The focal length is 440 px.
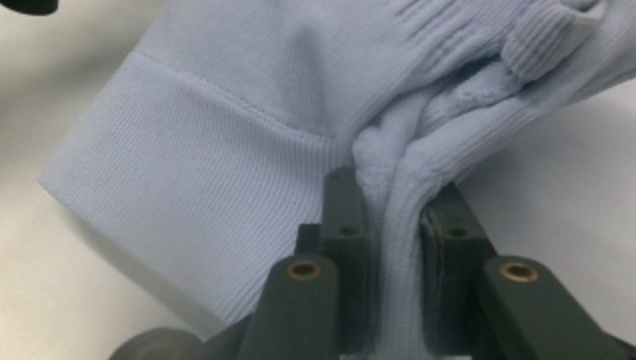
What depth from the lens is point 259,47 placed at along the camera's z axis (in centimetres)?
10.8

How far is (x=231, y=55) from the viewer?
0.374ft

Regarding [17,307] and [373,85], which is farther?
[17,307]

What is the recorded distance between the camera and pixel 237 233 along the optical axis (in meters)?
0.10

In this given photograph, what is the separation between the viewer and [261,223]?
4.02 inches

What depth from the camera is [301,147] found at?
10.0cm

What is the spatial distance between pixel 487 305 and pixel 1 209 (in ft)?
0.64

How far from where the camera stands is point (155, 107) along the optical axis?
0.402 feet

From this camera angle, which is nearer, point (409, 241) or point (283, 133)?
point (409, 241)

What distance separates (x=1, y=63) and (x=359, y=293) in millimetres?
249

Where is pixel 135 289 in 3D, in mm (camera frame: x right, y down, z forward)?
(-63, 38, 155)

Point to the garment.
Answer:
(323, 57)

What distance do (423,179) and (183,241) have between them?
6.2cm

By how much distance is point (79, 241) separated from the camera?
16.9 centimetres

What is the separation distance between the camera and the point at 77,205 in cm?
13.4

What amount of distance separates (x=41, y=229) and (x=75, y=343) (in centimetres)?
5.1

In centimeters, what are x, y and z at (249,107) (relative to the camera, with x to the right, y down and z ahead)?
(-1.7, -1.8, 11.0)

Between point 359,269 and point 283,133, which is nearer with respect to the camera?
point 359,269
